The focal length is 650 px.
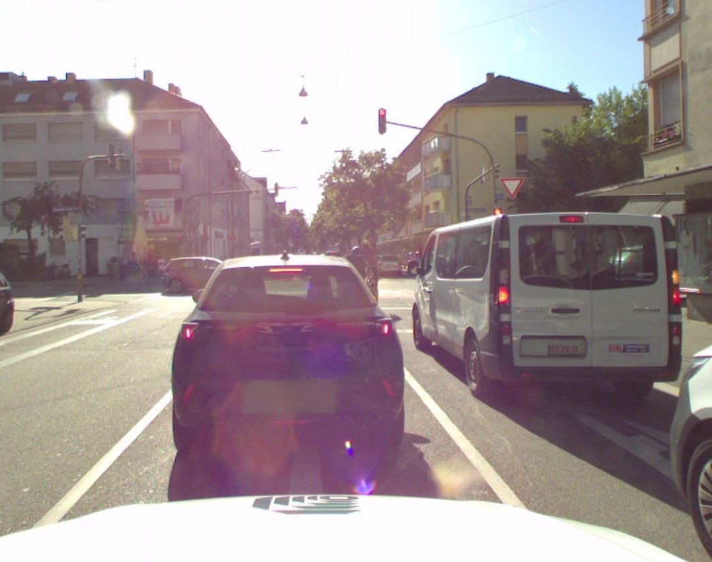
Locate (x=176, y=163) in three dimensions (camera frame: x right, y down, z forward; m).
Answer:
(-13.44, -8.57, 46.15)

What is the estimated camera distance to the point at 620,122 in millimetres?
49500

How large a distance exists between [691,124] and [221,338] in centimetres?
1298

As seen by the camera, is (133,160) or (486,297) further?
(133,160)

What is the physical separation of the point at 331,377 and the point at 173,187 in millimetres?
42701

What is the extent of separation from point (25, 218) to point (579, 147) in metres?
33.6

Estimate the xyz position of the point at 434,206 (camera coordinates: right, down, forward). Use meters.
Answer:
(6.30, -6.23, 55.30)

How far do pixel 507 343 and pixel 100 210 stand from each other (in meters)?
44.6

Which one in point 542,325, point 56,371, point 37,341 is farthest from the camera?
point 37,341

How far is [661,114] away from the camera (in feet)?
51.9

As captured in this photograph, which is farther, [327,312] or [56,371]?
[56,371]

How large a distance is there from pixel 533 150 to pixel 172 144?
2602 cm

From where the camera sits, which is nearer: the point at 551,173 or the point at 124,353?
the point at 124,353

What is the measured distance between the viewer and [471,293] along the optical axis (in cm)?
721

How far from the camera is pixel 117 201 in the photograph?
150 ft

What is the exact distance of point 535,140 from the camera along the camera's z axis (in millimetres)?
47794

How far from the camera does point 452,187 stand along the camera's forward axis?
157 ft

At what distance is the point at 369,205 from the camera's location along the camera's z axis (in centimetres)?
6135

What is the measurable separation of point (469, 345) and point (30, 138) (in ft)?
154

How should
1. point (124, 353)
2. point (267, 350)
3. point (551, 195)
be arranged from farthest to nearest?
1. point (551, 195)
2. point (124, 353)
3. point (267, 350)

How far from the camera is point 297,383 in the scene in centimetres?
453

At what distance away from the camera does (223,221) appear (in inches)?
2416

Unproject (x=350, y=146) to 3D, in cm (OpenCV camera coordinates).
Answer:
(-77, -1171, 5662)
